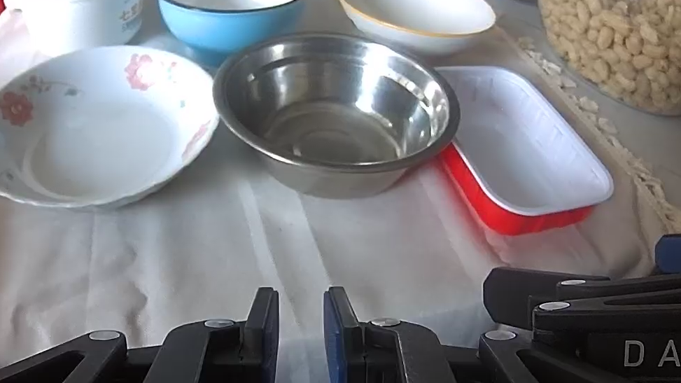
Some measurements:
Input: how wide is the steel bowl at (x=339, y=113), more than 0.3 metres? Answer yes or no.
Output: no
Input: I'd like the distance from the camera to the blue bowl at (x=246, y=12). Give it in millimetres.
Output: 410
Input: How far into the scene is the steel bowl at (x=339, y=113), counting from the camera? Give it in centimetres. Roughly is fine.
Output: 43
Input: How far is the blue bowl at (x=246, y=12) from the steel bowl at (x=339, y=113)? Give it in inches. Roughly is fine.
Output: 4
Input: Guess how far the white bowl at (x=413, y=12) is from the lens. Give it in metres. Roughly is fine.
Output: 0.52
